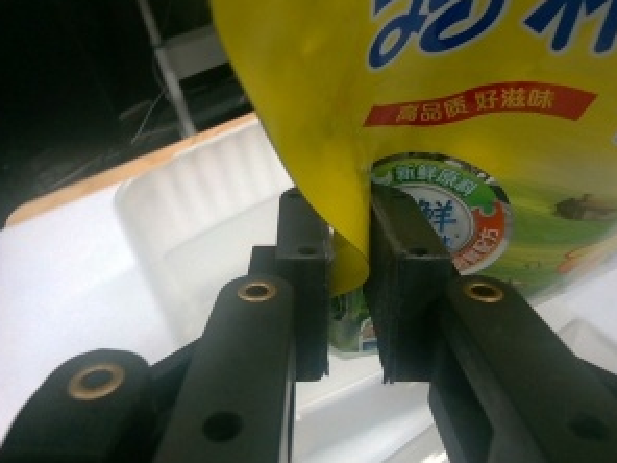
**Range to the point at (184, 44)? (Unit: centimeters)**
151.1 cm

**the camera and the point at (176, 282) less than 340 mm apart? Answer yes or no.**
Yes

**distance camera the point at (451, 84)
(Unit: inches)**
3.4 in

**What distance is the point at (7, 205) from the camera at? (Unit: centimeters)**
132.4 cm

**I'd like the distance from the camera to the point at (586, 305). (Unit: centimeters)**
25.0 cm

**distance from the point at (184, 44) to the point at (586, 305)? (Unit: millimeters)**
1533 mm

